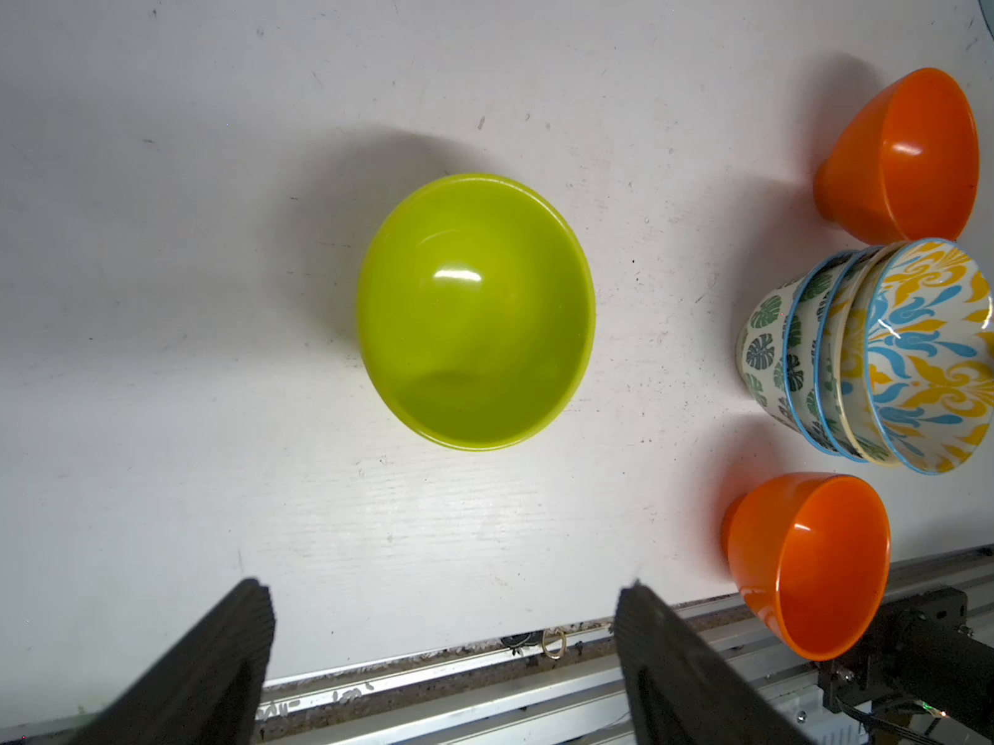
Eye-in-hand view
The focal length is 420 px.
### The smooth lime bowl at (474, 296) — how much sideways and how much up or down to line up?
1.3cm to the right / 1.8cm up.

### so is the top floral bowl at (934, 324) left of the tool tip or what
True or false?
False.

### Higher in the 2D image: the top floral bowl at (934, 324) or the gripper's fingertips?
The top floral bowl at (934, 324).

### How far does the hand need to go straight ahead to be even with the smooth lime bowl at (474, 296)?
15.3cm.

